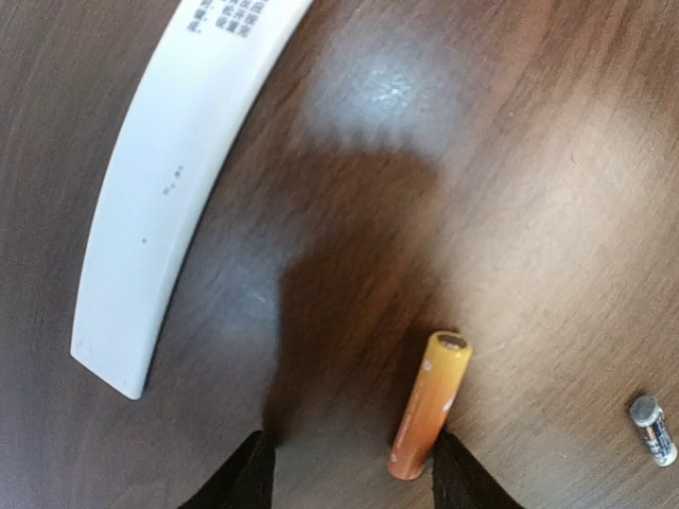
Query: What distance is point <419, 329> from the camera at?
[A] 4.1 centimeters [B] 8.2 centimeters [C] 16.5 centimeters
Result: B
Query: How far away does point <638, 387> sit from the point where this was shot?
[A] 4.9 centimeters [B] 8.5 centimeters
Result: B
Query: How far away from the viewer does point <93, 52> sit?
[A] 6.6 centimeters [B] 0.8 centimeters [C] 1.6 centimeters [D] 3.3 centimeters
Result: A
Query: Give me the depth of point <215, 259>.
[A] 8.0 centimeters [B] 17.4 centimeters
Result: A
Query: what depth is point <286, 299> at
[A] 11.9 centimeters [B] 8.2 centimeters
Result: B
